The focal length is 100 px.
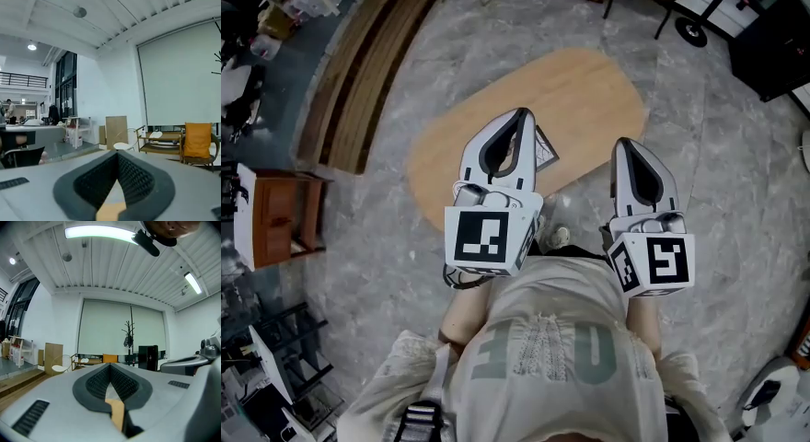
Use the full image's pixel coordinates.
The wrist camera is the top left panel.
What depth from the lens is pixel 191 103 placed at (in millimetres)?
1408

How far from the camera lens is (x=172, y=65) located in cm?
156.9

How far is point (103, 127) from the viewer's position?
261.1 centimetres

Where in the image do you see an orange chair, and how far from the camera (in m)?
[197,139], 1.109 m

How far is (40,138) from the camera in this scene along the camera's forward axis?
0.446 feet

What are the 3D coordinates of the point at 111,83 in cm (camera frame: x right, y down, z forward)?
(2.1, -66.4, 240.5)

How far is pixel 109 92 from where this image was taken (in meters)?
2.456

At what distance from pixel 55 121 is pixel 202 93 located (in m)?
6.016

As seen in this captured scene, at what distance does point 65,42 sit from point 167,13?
2.250 m

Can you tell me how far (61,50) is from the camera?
4.965 meters

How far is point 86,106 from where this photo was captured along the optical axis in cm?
316.0

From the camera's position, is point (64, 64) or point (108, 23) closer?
point (108, 23)

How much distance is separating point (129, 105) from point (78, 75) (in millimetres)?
2409

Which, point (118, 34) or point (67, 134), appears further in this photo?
point (67, 134)

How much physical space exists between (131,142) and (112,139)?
0.480 meters

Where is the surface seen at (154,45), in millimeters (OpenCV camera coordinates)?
(946, -1406, 1760)

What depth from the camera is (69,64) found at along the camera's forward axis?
4.741 metres

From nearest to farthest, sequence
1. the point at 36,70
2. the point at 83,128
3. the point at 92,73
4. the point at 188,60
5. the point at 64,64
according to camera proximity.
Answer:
the point at 188,60 → the point at 83,128 → the point at 92,73 → the point at 64,64 → the point at 36,70
